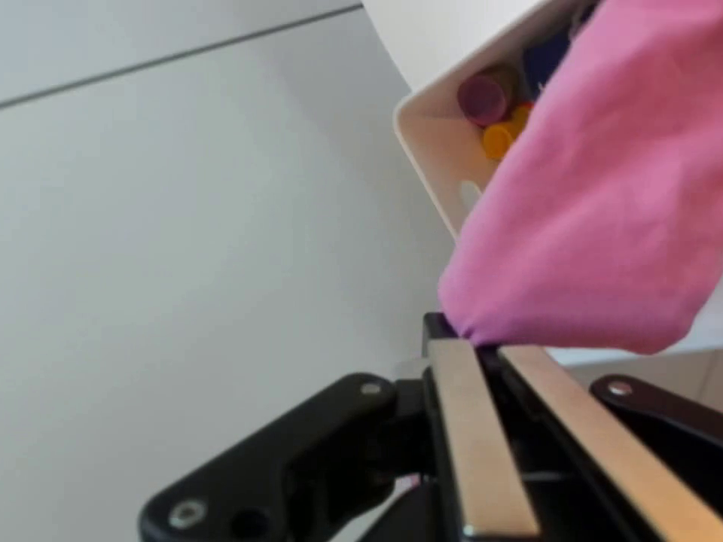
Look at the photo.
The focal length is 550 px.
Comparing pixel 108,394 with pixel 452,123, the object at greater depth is pixel 452,123.
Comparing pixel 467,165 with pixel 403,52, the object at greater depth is pixel 403,52.
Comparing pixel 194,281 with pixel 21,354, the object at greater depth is pixel 194,281.
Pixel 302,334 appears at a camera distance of 0.582 m.
